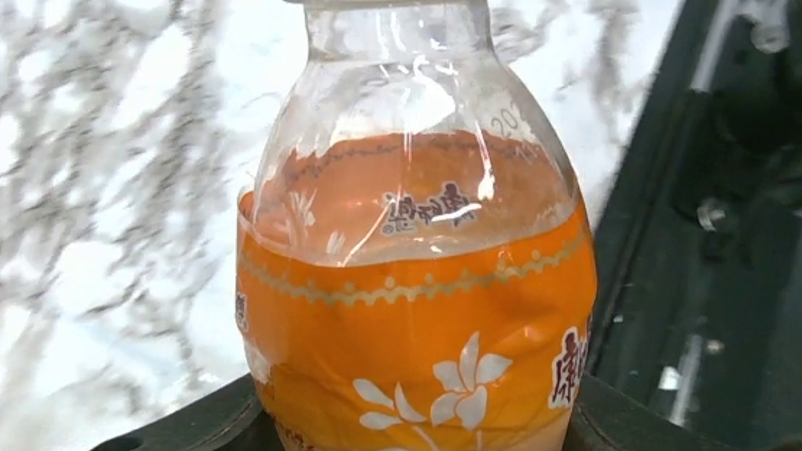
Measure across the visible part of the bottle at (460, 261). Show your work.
Physical size ≈ 5.2 cm
Edges: (237, 261), (593, 261)
Apparent size = 593 - 237 = 356 px
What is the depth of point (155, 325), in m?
0.305
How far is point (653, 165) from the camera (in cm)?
41.9
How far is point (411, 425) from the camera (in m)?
0.073
